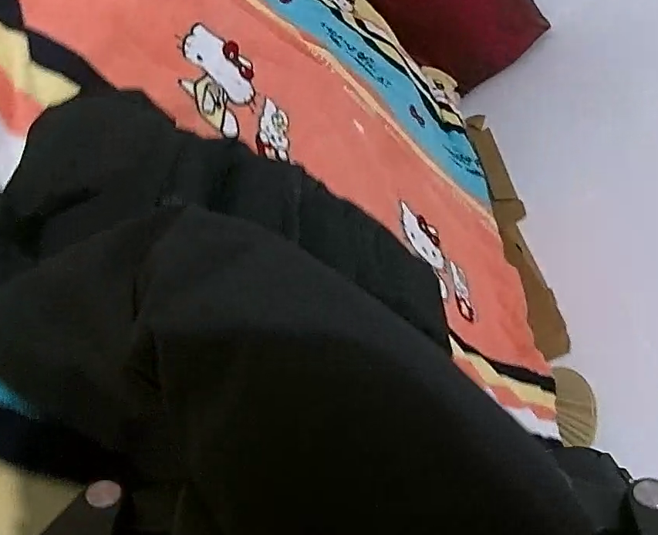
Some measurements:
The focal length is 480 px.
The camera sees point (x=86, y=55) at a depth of 39.5 centimeters.
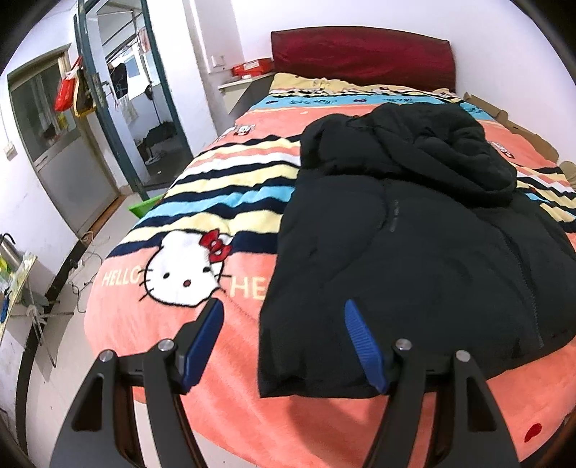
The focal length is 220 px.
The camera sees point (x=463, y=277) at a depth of 13.2 centimeters.
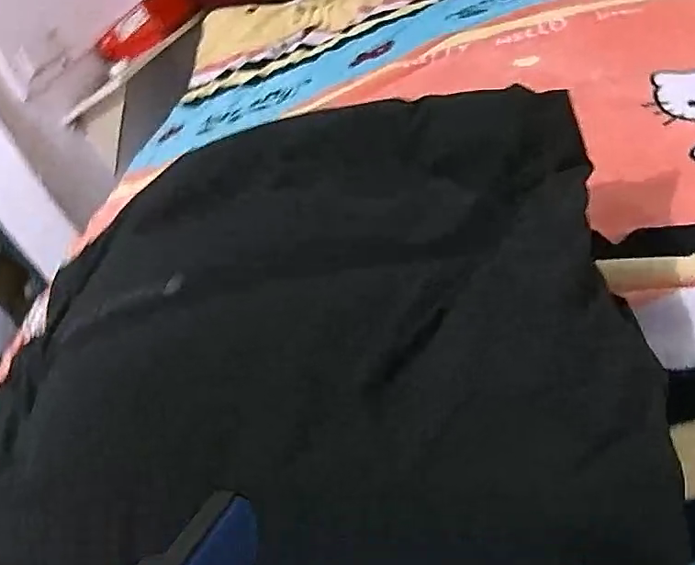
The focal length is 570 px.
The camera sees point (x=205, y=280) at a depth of 28.2 centimeters.
